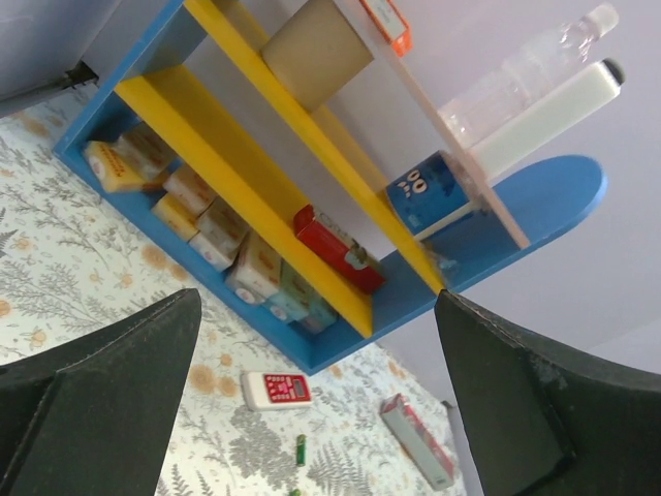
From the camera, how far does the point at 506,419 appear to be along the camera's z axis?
95 mm

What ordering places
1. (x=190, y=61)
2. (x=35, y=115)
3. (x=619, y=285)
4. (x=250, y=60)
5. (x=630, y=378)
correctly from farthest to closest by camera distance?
(x=619, y=285), (x=190, y=61), (x=35, y=115), (x=250, y=60), (x=630, y=378)

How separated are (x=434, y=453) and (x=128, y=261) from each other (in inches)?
26.63

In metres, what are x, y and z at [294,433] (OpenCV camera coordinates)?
(-0.040, 0.264, 0.587)

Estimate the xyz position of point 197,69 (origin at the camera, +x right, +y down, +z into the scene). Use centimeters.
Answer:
(-21.1, -30.8, 68.0)

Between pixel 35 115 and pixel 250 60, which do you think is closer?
pixel 250 60

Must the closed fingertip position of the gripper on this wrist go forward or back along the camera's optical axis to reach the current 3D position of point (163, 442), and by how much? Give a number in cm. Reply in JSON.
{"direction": "back", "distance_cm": 3.2}

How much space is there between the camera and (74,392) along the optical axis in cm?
7.5

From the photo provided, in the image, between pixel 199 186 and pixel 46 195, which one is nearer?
pixel 46 195

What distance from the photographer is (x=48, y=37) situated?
19.95 inches

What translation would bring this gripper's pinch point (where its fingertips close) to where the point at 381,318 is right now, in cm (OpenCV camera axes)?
(9.6, 8.9, 50.0)

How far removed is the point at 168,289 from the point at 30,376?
0.508 metres

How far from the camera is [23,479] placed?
0.066 metres

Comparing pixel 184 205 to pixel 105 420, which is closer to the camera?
pixel 105 420

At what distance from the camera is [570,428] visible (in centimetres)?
7.1

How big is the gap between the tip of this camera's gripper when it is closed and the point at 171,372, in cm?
5.5

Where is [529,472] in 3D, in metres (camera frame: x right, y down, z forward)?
(0.044, 0.047, 0.084)

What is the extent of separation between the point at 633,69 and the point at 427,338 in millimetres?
670

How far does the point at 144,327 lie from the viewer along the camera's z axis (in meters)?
0.104

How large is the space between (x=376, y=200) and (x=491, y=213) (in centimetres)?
16.4

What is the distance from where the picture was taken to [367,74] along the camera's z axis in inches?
26.87

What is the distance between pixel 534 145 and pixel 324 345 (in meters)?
0.444

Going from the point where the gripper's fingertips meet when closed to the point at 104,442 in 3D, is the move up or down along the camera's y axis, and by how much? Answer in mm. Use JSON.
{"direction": "down", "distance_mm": 23}

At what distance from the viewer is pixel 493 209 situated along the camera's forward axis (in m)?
0.517

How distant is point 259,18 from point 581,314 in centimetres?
93.2

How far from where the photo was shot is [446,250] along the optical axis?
2.114 ft

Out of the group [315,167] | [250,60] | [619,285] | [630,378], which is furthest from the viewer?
[619,285]
